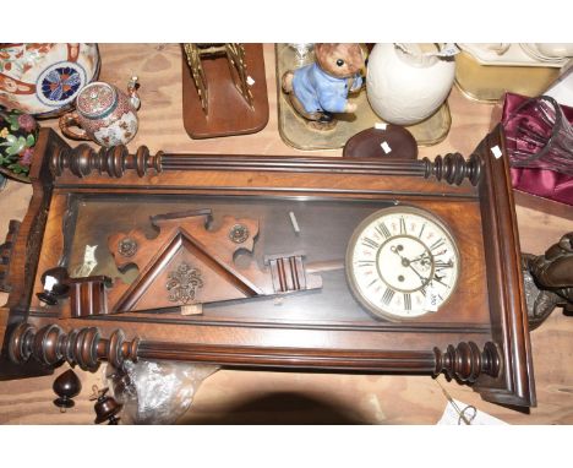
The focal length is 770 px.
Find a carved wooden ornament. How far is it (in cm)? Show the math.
Pixel: (198, 264)
Edge pixels: (115, 264), (318, 276)
Size in the image = sqrt((318 - 115)^2 + (276 - 264)^2) = 203 px
Real size: about 31.3 cm
Distance from the camera = focal length * real size / size in the image = 770 * 31.3 / 203 = 118.7 cm
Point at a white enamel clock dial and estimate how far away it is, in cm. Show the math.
Pixel: (402, 262)
Edge pixels: (369, 216), (436, 311)
Size in the image = sqrt((436 - 369)^2 + (311 - 216)^2) = 116 px
Real size: about 17.9 cm
Distance from the camera = focal length * real size / size in the image = 770 * 17.9 / 116 = 118.8 cm
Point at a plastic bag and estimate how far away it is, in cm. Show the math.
Pixel: (157, 390)
Edge pixels: (115, 398), (218, 368)
Size in the image = sqrt((218 - 115)^2 + (398 - 368)^2) = 107 px
Real size: about 17.9 cm
Distance from the camera = focal length * real size / size in the image = 770 * 17.9 / 107 = 128.8 cm
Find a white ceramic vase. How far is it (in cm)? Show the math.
Pixel: (408, 81)
Edge pixels: (366, 91), (454, 70)
Size in the image = sqrt((454 - 366)^2 + (91 - 70)^2) = 90 px
Real size: about 15.3 cm
Distance from the camera = focal length * real size / size in the image = 770 * 15.3 / 90 = 130.9 cm
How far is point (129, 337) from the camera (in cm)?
114.3
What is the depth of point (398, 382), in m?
1.31
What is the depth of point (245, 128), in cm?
140.4
